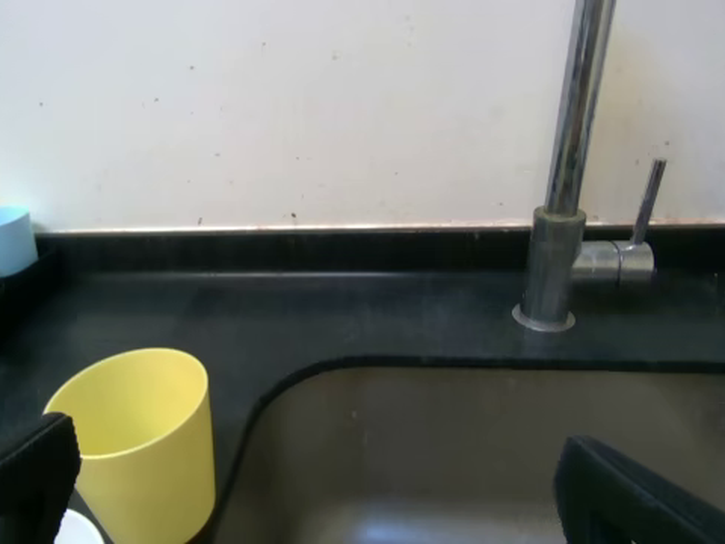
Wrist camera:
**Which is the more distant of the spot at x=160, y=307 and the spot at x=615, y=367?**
the spot at x=160, y=307

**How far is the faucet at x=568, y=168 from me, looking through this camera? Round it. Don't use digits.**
thirty-six centimetres

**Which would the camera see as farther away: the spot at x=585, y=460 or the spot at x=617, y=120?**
the spot at x=617, y=120

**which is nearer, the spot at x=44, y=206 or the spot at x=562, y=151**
the spot at x=562, y=151

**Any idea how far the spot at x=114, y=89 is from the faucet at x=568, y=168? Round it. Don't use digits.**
thirty-nine centimetres

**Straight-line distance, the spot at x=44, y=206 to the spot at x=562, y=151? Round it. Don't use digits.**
forty-eight centimetres

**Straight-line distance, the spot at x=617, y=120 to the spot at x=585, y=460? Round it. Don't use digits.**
forty-two centimetres

